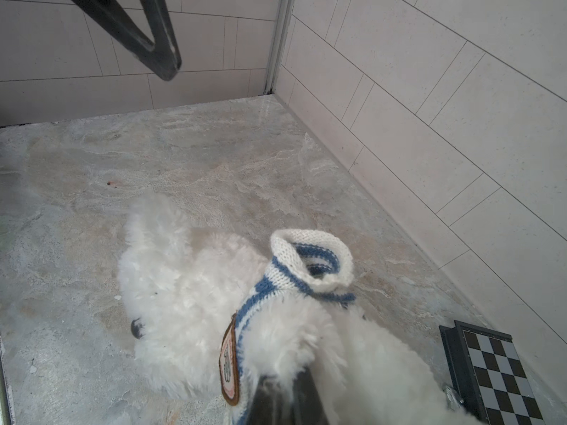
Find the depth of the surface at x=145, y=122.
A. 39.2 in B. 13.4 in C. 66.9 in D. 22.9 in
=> D
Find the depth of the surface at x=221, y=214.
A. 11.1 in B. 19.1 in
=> B
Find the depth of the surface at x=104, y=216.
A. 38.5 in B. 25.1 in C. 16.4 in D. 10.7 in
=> C
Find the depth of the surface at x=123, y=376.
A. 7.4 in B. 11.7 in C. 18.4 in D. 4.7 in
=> B
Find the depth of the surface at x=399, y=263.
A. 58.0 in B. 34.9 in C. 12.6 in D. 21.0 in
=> D
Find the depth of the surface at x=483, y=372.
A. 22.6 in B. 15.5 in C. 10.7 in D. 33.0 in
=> B
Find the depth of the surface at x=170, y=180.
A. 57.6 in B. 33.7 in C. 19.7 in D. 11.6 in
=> C
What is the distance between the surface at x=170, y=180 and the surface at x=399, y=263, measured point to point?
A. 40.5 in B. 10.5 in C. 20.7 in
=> C
